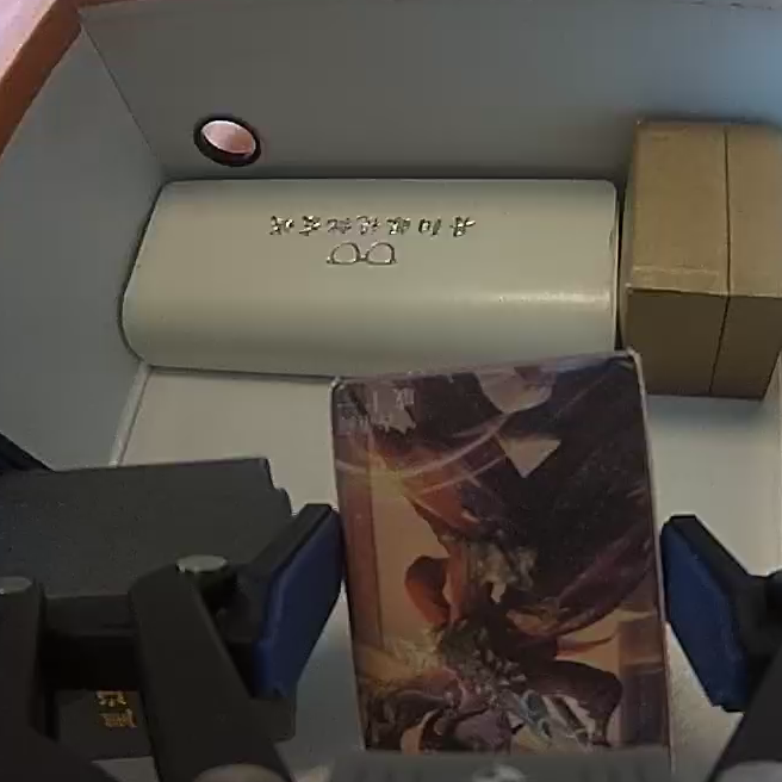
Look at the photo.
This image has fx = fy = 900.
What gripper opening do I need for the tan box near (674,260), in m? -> 0.03 m
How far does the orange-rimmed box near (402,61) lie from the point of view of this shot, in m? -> 0.24 m
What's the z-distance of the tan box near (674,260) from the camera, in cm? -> 22 cm
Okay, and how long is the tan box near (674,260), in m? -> 0.08 m
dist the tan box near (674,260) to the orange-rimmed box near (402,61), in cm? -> 9 cm
